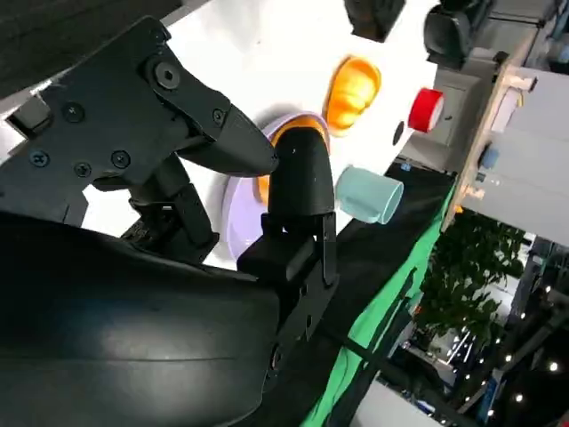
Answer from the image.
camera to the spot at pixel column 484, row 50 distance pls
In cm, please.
173.3 cm
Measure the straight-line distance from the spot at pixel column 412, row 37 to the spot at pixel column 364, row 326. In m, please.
0.691 m
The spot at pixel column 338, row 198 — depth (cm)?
61.0 cm
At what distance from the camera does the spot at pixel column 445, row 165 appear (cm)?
206.3 cm
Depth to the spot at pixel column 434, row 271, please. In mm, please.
3466 mm
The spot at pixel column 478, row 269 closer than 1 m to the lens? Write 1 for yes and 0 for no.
0
